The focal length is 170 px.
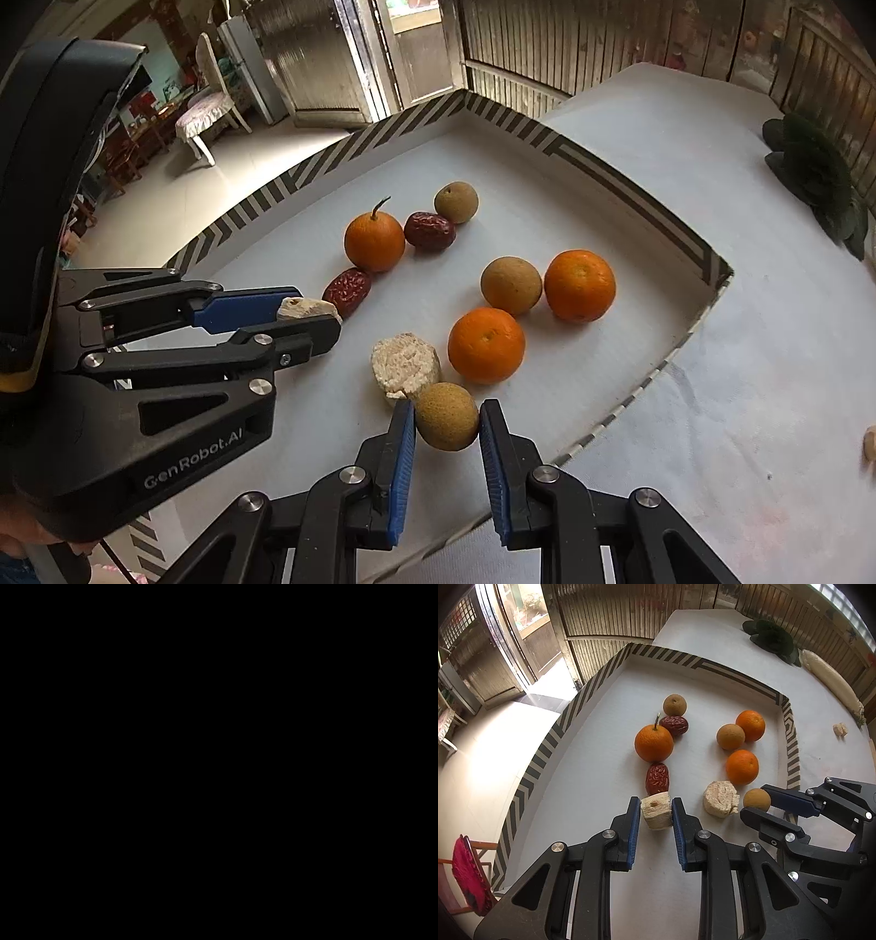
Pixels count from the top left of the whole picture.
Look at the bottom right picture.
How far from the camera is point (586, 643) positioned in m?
0.691

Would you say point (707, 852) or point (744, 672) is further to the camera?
point (744, 672)

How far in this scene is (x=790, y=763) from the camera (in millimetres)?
132

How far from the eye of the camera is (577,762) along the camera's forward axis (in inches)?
5.88

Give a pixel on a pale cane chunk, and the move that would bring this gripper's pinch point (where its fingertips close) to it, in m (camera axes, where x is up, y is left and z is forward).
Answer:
(657, 814), offset (0.001, -0.002, -0.024)

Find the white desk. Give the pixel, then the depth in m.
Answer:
(711,630), 0.283 m

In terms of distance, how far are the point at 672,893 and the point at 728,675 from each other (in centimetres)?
23.7

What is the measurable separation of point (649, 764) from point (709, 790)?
5.7cm

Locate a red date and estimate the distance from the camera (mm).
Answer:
(657, 778), 130 mm

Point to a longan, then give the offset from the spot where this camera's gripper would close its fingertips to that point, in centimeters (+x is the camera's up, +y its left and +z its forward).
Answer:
[730,736], offset (5.8, -7.0, 1.2)

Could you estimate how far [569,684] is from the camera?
1.290m

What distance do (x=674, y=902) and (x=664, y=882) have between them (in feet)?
0.075

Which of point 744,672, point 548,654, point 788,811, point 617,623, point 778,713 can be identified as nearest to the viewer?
point 788,811

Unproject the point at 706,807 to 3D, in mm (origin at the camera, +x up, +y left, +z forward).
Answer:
(-37, -42, 131)

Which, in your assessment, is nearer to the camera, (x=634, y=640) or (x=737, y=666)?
(x=737, y=666)

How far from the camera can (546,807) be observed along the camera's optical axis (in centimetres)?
13.1

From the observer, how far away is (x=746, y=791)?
0.144 metres

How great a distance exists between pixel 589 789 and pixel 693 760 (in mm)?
98

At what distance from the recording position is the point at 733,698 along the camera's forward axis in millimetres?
186

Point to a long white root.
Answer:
[829,680]

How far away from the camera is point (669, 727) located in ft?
0.492

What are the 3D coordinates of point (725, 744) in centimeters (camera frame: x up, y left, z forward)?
(1.7, -6.6, 14.8)

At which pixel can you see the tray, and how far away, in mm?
(591, 685), 152 mm
